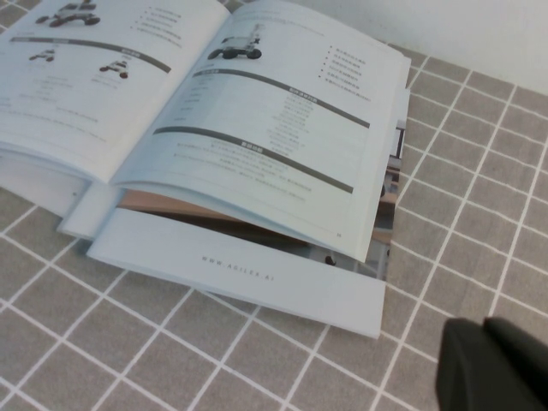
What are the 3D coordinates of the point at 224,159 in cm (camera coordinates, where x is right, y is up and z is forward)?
(-3.8, 4.5, 41.3)

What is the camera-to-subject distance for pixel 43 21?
0.553m

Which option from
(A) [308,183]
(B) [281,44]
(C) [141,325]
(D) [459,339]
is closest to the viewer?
(D) [459,339]

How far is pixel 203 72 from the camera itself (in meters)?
0.498

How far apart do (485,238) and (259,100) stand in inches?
8.87

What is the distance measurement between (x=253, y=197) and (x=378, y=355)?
146mm

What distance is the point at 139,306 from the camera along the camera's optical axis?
0.362 meters

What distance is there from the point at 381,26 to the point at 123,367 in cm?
46.8

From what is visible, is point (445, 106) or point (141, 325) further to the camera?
point (445, 106)

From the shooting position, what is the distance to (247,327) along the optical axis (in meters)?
0.360

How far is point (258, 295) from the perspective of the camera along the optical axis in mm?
365

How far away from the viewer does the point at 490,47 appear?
557mm

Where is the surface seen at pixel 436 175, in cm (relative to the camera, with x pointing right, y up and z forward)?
(14.9, 3.7, 47.5)

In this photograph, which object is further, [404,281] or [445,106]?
[445,106]

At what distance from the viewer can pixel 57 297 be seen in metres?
0.361

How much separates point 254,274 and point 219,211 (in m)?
0.058

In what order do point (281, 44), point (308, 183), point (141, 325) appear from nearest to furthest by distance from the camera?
point (141, 325) < point (308, 183) < point (281, 44)

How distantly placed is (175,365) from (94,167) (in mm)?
175

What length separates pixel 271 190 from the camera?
405 mm

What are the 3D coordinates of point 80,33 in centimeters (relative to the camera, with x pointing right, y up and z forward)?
(-19.4, 18.5, 53.2)

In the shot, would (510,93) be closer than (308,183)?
No

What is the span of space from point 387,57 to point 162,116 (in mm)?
255

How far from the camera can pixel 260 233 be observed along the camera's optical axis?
1.293 feet
